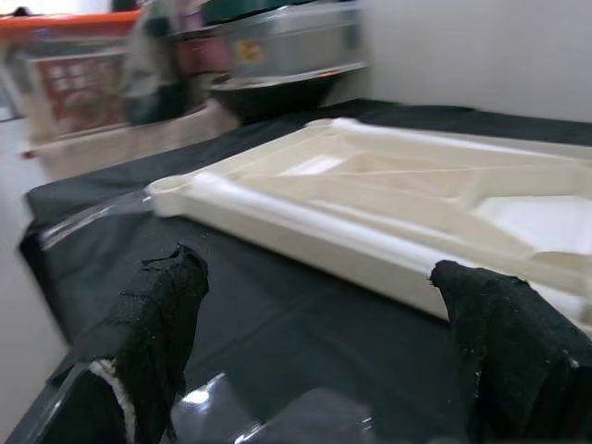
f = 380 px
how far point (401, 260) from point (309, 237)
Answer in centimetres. 8.8 cm
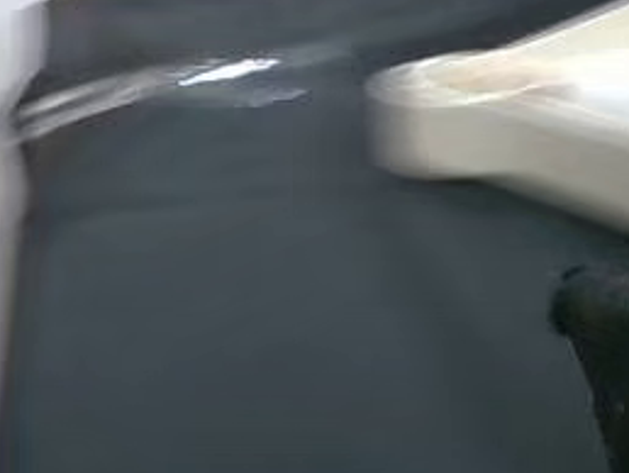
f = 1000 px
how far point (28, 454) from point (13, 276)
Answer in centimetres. 10.1 cm
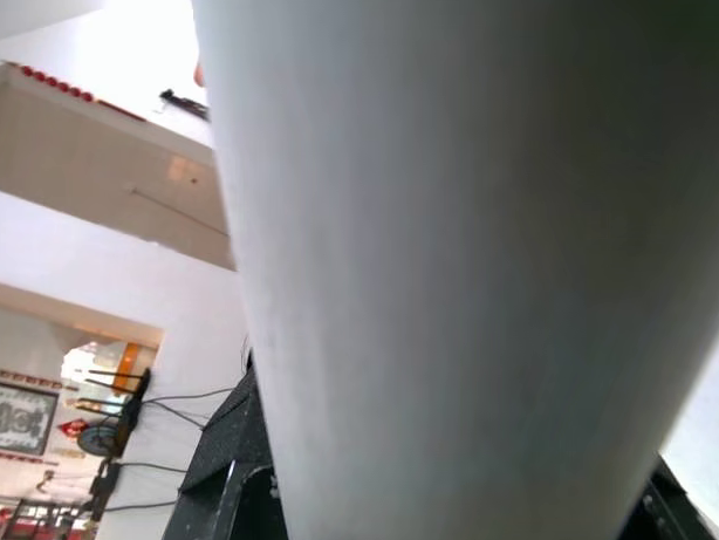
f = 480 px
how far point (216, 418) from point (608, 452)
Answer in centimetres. 6.8 cm
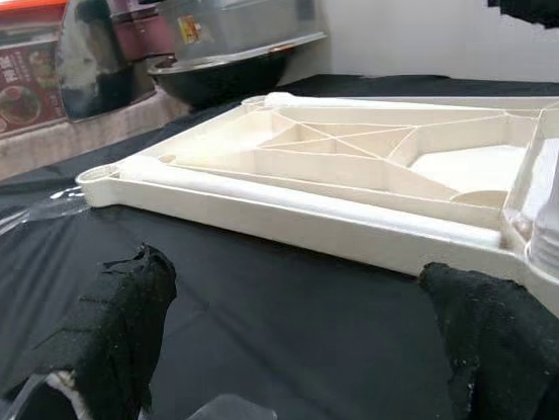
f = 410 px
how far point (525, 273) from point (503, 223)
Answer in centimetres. 3.9 cm
